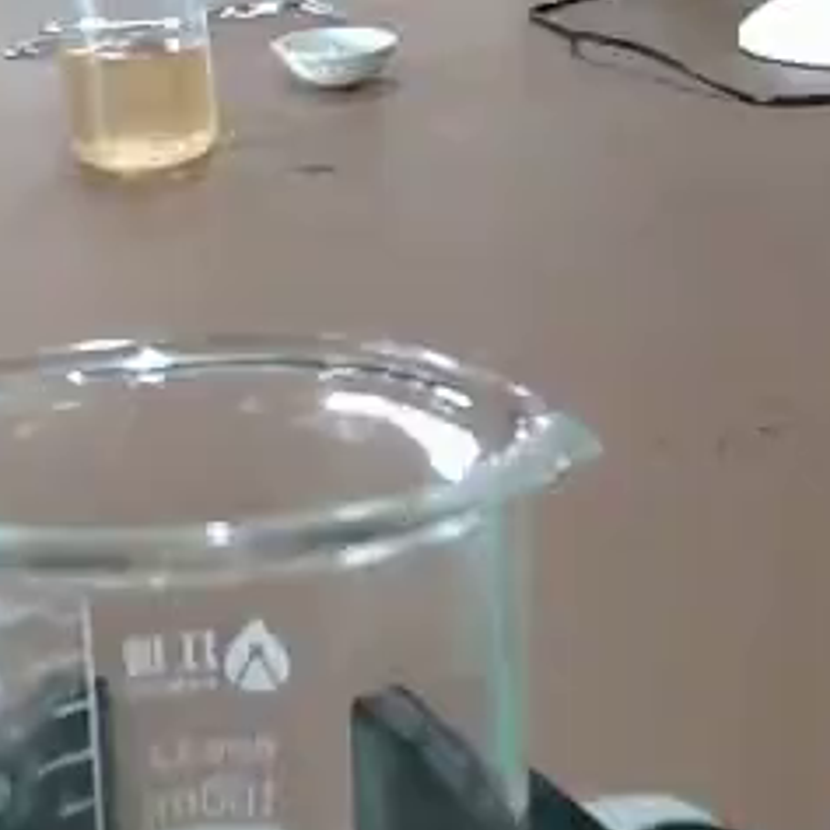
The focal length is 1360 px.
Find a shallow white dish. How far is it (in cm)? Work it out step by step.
Location: (330, 57)
Opposite edges: (281, 57), (390, 57)
Size in pixels = 390 − 281 = 109 px
Actual size ≈ 5.9 cm
Depth = focal length × actual size / size in pixels = 1360 × 5.9 / 109 = 73.6 cm
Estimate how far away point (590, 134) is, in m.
0.630
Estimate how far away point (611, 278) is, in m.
0.460
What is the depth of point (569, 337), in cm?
41.5
